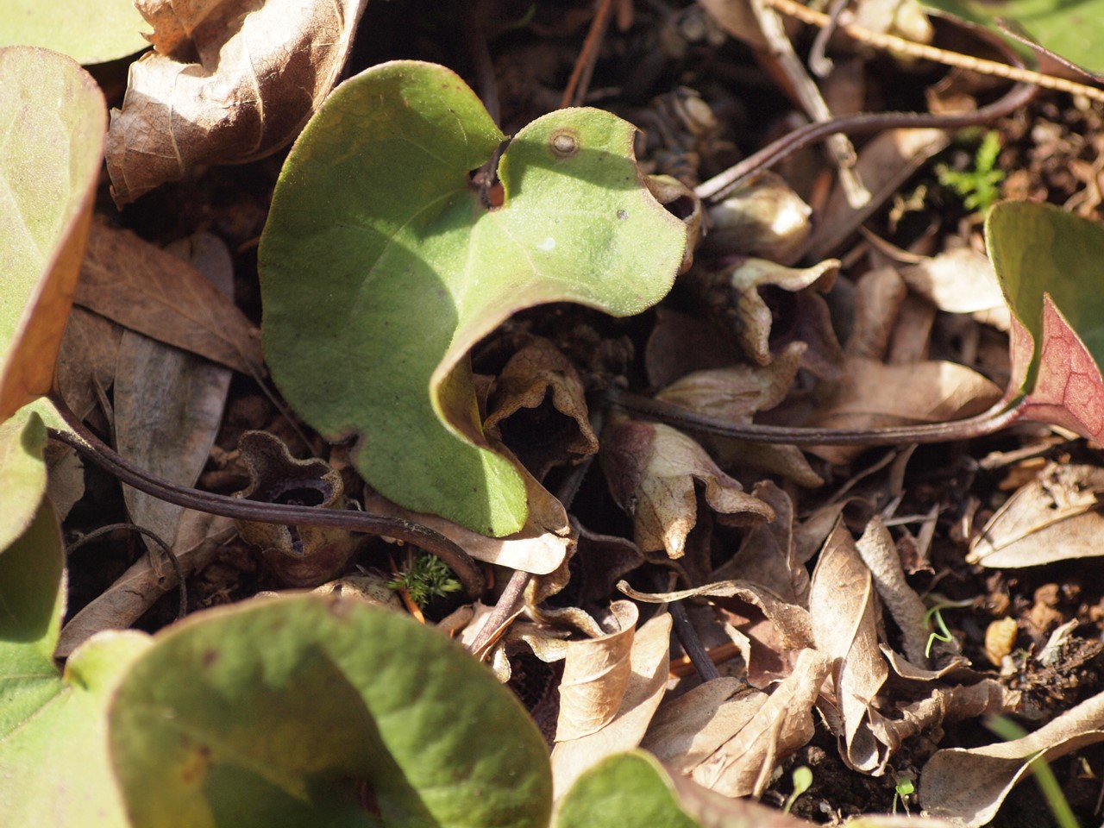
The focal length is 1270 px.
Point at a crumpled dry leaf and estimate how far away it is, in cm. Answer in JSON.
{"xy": [849, 647], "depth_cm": 18.8}
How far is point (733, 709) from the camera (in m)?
0.18
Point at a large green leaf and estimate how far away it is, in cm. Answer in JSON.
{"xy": [442, 269], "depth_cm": 18.7}
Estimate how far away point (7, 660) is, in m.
0.17
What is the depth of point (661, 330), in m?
0.22
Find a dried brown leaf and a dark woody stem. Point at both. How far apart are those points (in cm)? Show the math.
Dried brown leaf: pixel (165, 298), depth ~ 20.4 cm
Dark woody stem: pixel (264, 509), depth ~ 17.7 cm
Difference in the image plane ~ 3.9 cm
Depth difference = 20.4 - 17.7 = 2.7 cm
Straight-line distance = sqrt(difference in the image plane**2 + depth difference**2) = sqrt(3.9**2 + 2.7**2) = 4.7 cm
